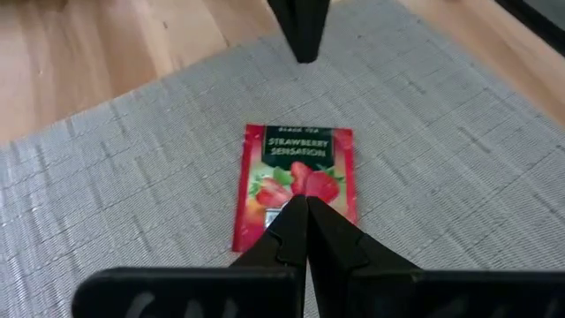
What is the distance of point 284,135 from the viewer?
0.573 feet

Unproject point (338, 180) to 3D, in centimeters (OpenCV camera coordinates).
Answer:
(3.0, 1.0, 16.1)

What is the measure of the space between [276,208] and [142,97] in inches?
4.82

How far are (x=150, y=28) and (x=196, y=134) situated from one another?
0.113 meters

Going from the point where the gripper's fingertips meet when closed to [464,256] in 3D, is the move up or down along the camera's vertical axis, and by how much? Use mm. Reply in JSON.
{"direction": "down", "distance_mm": 30}

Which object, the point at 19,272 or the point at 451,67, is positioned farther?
the point at 451,67

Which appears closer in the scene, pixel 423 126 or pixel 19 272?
pixel 19 272

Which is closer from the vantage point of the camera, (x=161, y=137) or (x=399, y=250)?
(x=399, y=250)

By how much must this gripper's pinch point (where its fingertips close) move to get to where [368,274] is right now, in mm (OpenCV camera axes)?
(6, 2, -56)

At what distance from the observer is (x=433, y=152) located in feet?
0.573

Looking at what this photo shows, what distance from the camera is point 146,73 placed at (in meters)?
0.204

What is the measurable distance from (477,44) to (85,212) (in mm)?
292

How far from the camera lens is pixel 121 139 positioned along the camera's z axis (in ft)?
0.586

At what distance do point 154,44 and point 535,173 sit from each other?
0.272 m

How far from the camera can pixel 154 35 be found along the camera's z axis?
222 millimetres

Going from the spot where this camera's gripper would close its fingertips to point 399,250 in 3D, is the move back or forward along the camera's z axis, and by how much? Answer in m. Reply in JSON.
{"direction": "forward", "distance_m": 0.038}

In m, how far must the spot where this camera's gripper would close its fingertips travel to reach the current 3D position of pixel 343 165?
0.064

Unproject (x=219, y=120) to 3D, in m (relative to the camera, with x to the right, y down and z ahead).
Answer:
(-0.043, -0.027, 0.185)

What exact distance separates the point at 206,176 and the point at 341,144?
8.2cm

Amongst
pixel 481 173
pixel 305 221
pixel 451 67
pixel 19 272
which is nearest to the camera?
pixel 305 221

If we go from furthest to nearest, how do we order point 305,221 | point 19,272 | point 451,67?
1. point 451,67
2. point 19,272
3. point 305,221

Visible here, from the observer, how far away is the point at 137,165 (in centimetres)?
17.0

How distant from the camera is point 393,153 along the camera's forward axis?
0.174 metres

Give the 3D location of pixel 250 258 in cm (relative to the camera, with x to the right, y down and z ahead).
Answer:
(-0.7, 2.1, 6.1)

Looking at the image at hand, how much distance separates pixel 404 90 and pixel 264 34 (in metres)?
0.114

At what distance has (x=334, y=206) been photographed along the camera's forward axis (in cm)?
15.4

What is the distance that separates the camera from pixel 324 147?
6.73 inches
